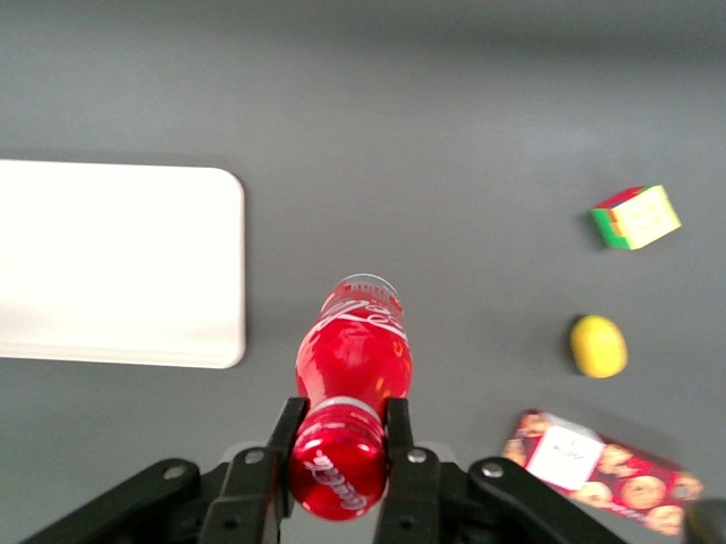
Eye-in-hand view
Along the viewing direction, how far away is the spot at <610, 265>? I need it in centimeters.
56.8 cm
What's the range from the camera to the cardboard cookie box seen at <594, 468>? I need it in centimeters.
56.5 cm
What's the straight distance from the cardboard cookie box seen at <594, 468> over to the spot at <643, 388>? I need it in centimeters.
13.0 cm
